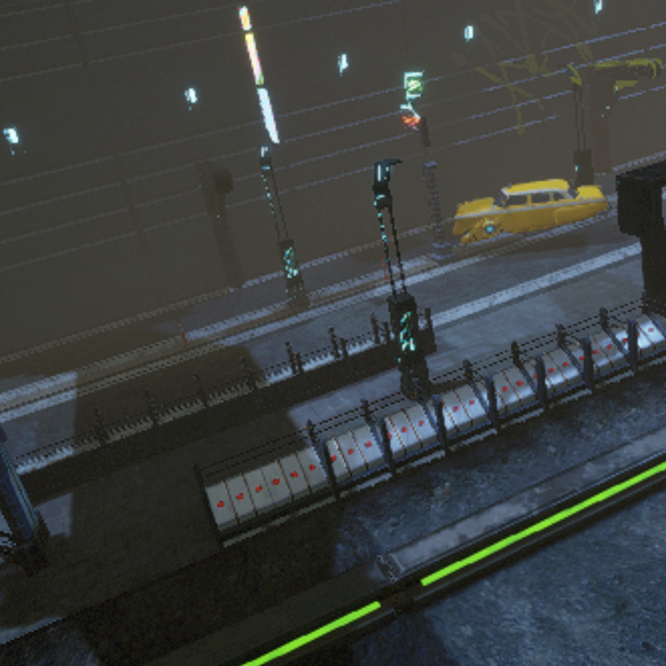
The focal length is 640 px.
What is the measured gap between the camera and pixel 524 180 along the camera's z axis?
28.9 m

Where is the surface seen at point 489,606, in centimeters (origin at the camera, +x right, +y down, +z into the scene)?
(262, 449, 1105)

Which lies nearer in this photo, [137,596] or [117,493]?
[137,596]

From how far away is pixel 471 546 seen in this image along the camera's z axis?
1135cm

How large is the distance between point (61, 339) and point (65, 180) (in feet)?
19.2

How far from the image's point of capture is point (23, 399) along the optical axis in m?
19.8

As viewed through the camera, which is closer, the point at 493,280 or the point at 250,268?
the point at 493,280

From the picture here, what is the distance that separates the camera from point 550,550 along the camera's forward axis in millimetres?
11826

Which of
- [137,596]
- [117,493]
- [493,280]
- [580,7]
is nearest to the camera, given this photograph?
[137,596]

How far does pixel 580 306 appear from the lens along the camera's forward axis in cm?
1771

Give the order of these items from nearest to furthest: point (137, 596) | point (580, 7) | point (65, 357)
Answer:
point (137, 596)
point (65, 357)
point (580, 7)

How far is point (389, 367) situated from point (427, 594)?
651 cm

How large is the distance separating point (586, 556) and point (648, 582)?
41.4 inches

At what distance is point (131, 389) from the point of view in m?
18.9

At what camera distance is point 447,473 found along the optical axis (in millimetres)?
13077

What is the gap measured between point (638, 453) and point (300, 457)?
21.4ft

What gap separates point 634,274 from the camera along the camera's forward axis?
61.8 feet

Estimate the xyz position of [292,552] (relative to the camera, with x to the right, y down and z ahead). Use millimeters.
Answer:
(-734, 3991, 12244)

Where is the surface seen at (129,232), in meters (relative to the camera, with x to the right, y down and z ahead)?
(-7.51, -3.81, 23.71)

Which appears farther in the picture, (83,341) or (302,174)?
(302,174)

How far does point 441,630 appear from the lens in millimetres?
10834

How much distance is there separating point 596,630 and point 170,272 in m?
19.1

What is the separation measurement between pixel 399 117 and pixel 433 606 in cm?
1968
